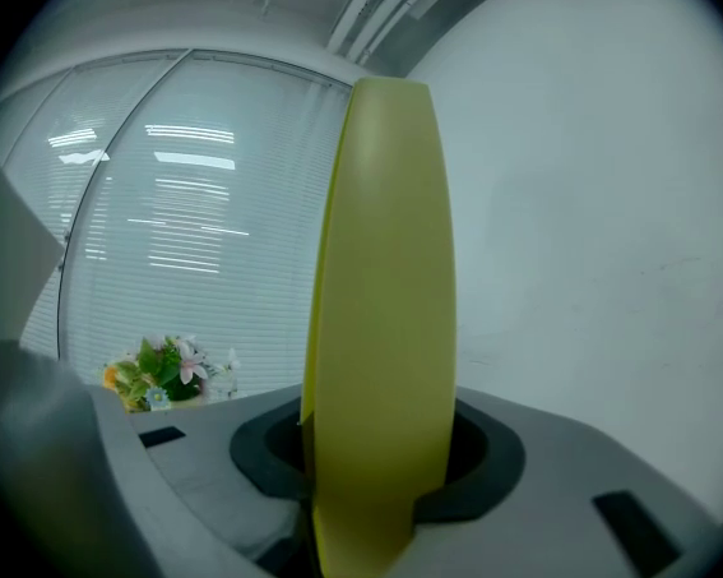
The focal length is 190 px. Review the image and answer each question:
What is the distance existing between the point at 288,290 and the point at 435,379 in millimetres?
683

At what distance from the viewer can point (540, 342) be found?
1.022 ft

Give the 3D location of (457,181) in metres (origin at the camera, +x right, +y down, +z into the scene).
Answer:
(0.323, -0.368, 0.554)

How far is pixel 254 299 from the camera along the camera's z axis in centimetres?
63.5

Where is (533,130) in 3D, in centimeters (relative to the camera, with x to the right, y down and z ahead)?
(45.4, -42.5, 30.2)

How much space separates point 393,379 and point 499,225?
0.543 metres

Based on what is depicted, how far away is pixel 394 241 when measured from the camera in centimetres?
6.8

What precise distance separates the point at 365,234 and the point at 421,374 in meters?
0.053

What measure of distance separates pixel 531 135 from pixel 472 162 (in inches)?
8.08

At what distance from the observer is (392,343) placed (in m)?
0.063

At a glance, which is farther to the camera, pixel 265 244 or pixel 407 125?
pixel 265 244

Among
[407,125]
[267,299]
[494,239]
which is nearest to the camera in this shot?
[407,125]

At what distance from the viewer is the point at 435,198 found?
74 mm

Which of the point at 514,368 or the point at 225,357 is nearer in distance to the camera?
the point at 514,368

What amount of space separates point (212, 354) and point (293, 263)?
43.1cm

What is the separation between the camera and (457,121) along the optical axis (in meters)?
0.548

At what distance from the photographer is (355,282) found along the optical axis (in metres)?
0.065

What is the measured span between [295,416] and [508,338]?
0.495 meters

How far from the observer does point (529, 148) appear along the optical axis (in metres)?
0.323

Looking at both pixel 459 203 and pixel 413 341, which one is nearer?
pixel 413 341

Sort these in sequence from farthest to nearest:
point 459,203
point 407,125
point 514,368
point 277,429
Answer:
point 459,203
point 514,368
point 407,125
point 277,429

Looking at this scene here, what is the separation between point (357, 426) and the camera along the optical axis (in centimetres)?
5.8

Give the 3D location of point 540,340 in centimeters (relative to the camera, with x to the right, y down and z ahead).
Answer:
(38.2, 11.7, 31.2)
